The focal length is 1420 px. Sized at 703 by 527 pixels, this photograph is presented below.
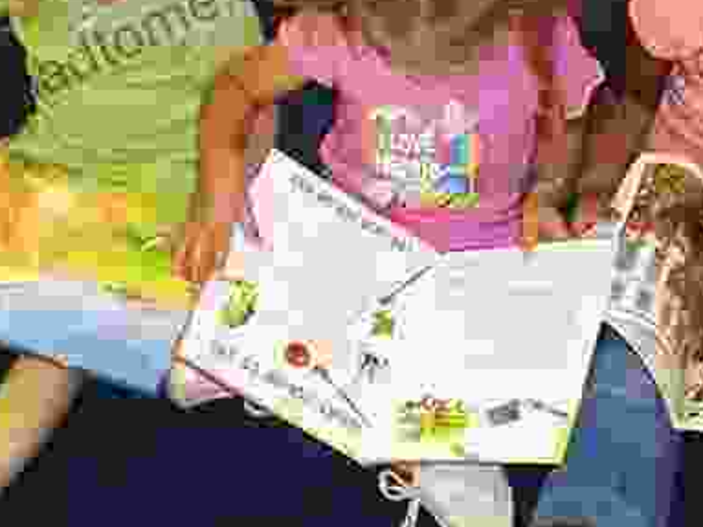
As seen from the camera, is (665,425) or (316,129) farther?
(316,129)

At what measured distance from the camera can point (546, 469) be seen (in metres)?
1.42

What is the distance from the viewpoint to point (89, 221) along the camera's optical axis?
1.39 meters

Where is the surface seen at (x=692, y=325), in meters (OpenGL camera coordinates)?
(0.32, -0.06, -1.31)

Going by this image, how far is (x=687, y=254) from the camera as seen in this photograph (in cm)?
129

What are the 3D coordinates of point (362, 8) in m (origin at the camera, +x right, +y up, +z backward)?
(0.01, 0.21, -1.14)

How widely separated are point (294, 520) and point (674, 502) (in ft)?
1.24

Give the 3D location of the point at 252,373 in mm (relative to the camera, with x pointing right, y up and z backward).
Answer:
(-87, -97, -1267)

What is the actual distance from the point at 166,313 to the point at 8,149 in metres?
0.25

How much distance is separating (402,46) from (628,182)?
270mm

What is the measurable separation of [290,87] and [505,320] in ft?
0.97

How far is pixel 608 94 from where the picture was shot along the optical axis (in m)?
1.48

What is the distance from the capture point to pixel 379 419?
1253mm

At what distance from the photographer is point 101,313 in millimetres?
1345

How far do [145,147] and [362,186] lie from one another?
22 cm

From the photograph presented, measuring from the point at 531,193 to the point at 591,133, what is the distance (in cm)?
15

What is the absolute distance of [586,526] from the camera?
122 cm

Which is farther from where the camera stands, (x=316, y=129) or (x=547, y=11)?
(x=316, y=129)

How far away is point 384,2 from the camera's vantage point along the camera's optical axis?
3.66 feet

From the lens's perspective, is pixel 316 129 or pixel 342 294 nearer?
pixel 342 294

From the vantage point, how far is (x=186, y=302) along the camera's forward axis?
1348 millimetres
